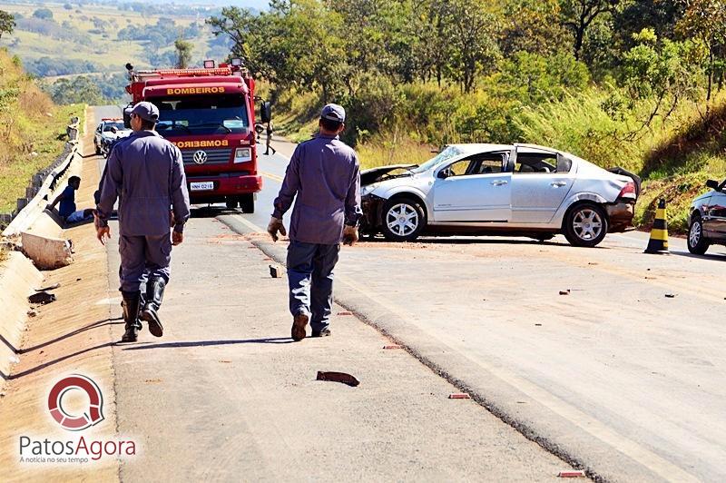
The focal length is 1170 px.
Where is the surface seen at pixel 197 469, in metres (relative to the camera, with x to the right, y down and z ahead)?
(-0.84, 1.16, 5.94)

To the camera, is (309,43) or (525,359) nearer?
(525,359)

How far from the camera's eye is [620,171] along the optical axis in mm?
20172

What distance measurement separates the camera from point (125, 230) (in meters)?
9.45

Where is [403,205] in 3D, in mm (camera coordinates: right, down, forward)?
(637, -566, 18406)

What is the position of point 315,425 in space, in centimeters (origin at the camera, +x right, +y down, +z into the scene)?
(-28, 107, 679)

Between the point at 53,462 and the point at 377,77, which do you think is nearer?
the point at 53,462

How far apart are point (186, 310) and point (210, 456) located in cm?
527

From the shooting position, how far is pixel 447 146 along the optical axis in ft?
63.8

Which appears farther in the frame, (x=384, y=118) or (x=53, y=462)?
(x=384, y=118)

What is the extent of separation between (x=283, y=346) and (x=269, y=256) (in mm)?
6771

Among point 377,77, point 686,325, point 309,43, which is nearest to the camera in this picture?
point 686,325

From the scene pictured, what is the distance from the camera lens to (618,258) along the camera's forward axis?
16516 mm

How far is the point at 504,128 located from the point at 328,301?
29.5 meters

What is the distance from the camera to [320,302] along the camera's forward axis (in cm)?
970

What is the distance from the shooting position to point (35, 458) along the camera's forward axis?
662 cm

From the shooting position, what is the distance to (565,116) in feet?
102

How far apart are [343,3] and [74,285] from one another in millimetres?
67555

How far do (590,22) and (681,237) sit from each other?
30.5 meters

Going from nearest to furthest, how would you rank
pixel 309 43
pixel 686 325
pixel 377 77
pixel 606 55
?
pixel 686 325, pixel 606 55, pixel 377 77, pixel 309 43

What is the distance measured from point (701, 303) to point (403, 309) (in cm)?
312

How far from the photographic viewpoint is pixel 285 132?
69875 mm

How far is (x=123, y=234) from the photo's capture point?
9492 millimetres
